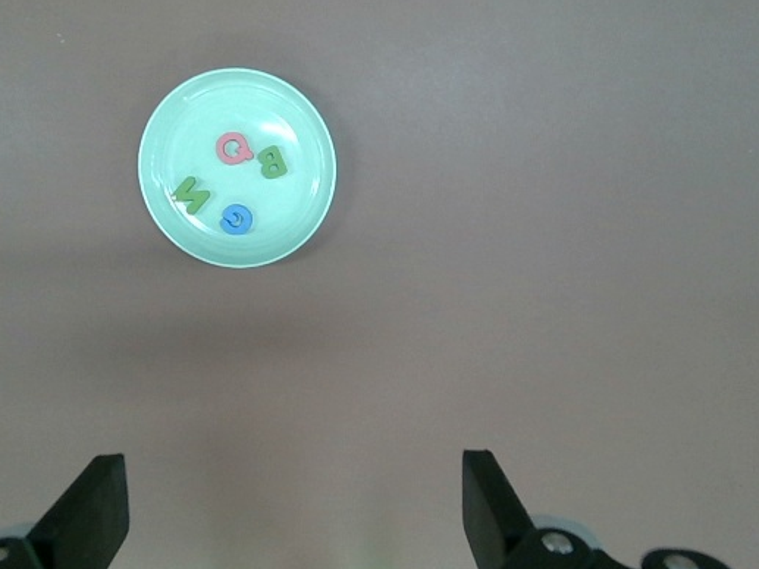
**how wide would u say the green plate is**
Around 19.7 centimeters

